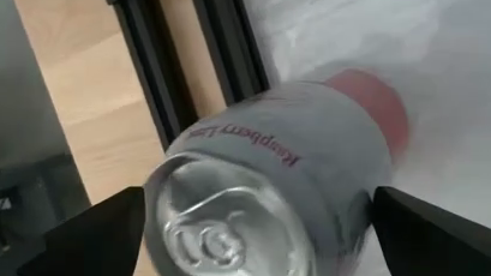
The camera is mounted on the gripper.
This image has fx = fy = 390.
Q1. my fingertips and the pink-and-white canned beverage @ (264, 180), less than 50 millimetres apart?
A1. yes

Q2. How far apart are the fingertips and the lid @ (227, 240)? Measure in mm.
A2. 18 millimetres

